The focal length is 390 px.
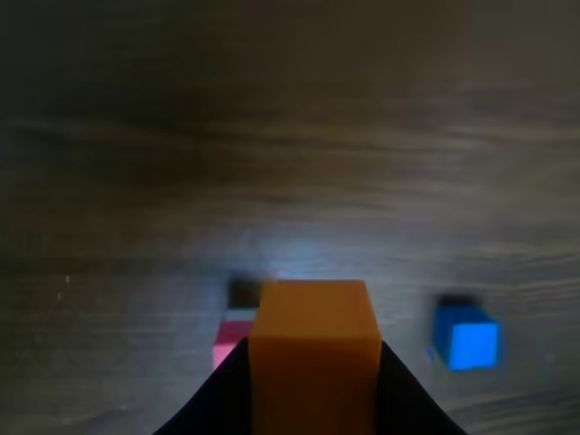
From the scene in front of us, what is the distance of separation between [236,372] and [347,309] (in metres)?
0.03

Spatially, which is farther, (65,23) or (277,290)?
(65,23)

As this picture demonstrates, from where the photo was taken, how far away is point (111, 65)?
0.20 metres

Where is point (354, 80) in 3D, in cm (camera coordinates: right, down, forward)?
(3.5, -7.3, 20.7)

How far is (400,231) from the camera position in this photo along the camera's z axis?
22.0cm

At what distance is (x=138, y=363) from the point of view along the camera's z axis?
0.22 meters

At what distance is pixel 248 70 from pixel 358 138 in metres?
0.07

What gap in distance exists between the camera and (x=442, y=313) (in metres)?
0.22

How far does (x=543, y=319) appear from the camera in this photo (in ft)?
0.76

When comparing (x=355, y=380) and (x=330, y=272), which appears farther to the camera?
(x=330, y=272)

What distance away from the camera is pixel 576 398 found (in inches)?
9.55

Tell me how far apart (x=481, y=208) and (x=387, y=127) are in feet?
0.24

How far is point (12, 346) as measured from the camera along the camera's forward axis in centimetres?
21.8

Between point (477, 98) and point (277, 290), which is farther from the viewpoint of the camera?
point (477, 98)

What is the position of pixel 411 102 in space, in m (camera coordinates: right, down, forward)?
(0.067, -0.063, 0.211)

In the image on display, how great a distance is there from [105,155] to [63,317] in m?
0.09

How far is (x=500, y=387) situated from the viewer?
238mm

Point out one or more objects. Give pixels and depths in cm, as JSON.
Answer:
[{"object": "table", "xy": [295, 256], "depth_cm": 21.9}]
